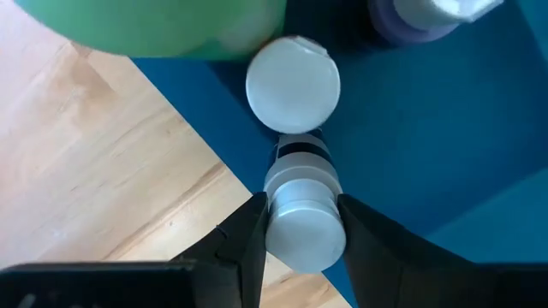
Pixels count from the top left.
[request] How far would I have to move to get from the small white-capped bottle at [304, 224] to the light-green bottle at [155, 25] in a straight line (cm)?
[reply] 6.7
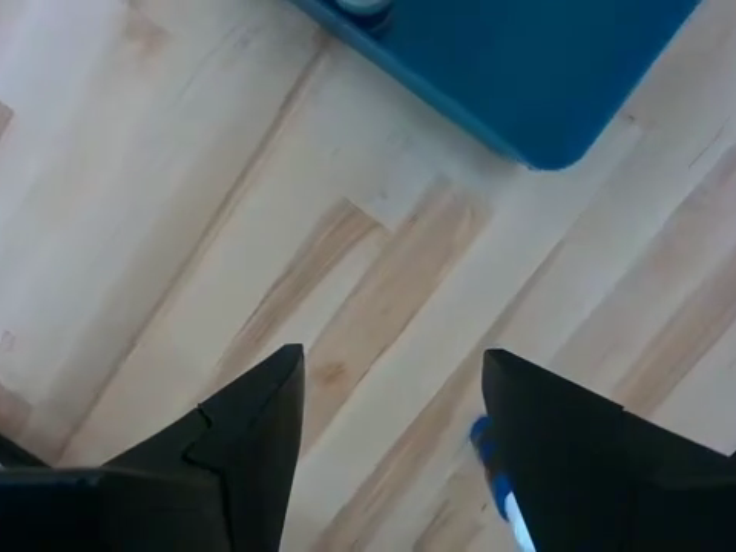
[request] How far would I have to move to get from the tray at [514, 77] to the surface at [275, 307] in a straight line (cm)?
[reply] 20.8
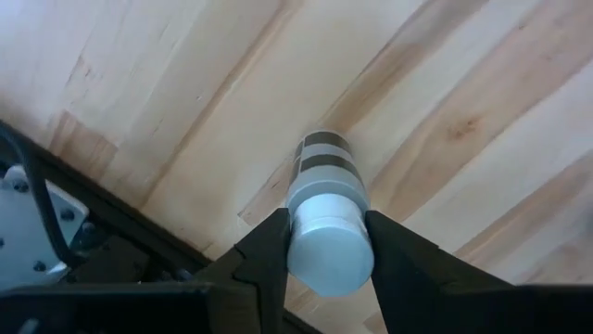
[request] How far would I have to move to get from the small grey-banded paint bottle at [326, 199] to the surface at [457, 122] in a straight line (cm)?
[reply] 11.6
